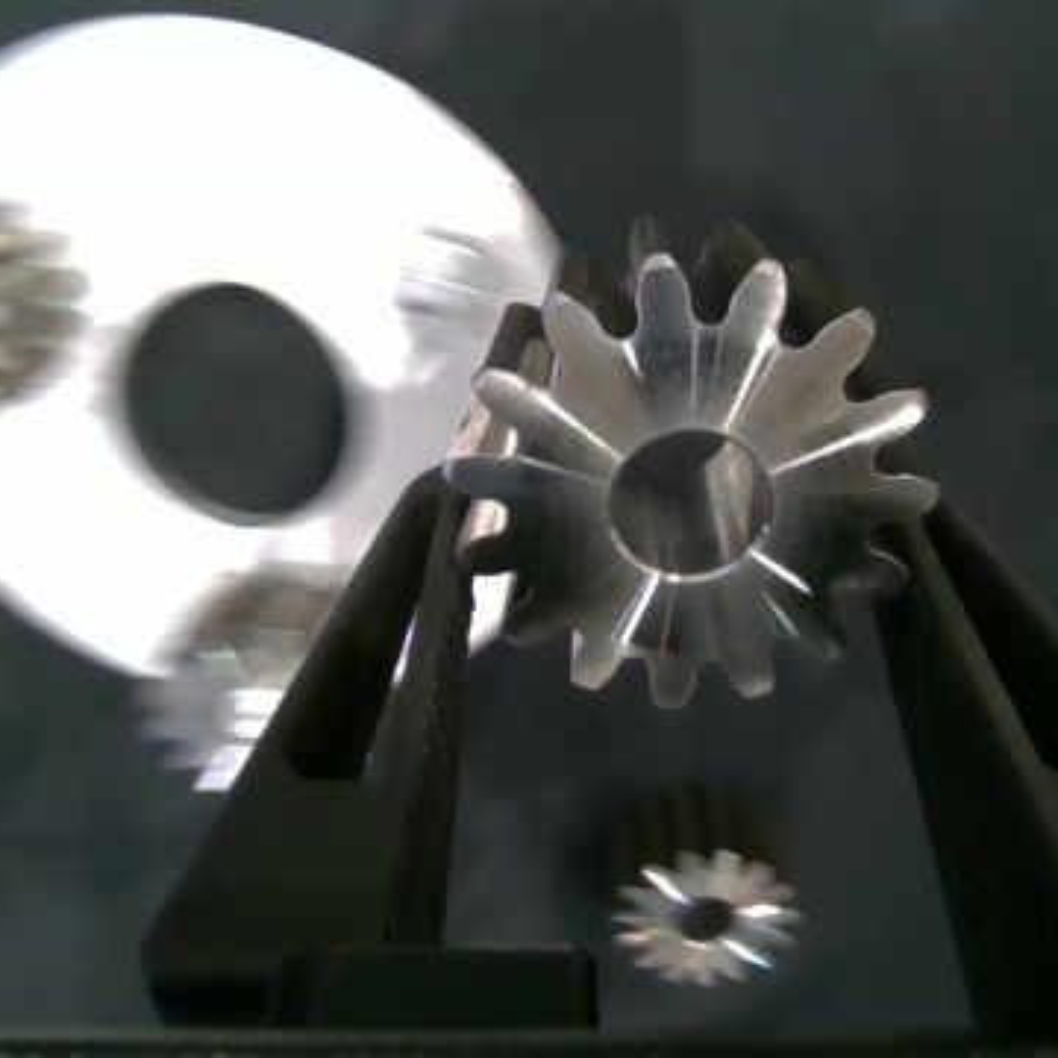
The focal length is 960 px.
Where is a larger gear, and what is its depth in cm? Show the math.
Position in the image: (697, 498)
Endpoints: (503, 550), (919, 393)
Apparent size = sqrt((919 - 503)^2 + (550 - 393)^2) = 445 px
Real size: about 4.4 cm
Depth = focal length * real size / apparent size = 960 * 4.4 / 445 = 9.5 cm
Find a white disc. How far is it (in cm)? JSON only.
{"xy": [227, 160], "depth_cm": 16.9}
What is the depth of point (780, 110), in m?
0.173
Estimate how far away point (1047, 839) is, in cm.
7.2
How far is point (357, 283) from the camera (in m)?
0.179
